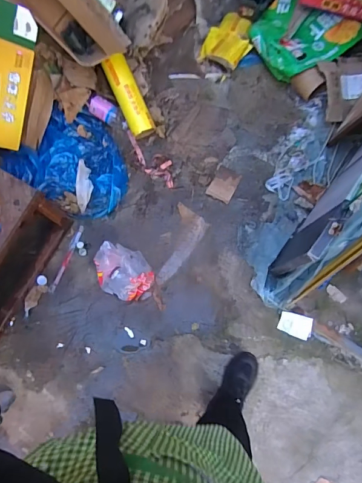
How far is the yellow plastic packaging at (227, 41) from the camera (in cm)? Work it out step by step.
Opposite edges: (242, 16), (217, 63)
Physical size ≈ 19.1 cm
Size in the image = √((242 - 217)² + (63 - 16)²) = 53 px
Focal length ≈ 380 px
Distance from the camera = focal length × physical size / size in the image = 380 × 19.1 / 53 = 136.9 cm
